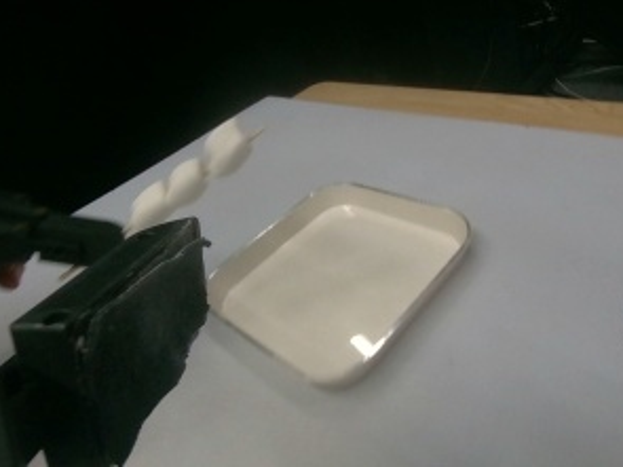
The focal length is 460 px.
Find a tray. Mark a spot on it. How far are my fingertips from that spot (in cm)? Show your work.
Where the fingertips would meet: at (407, 239), depth: about 11.2 cm
Tray: at (324, 288), depth: about 31.3 cm
Forward = object depth - fingertip depth = 31.3 - 11.2 = 20.1 cm
Right of the fingertips: about -4.1 cm
Down from the fingertips: about 4.5 cm
Straight-line distance = sqrt(forward^2 + right^2 + down^2) = sqrt(20.1^2 + (-4.1)^2 + 4.5^2) = 21.0 cm
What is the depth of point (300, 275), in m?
0.33
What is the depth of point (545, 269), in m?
0.28
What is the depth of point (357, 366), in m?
0.24
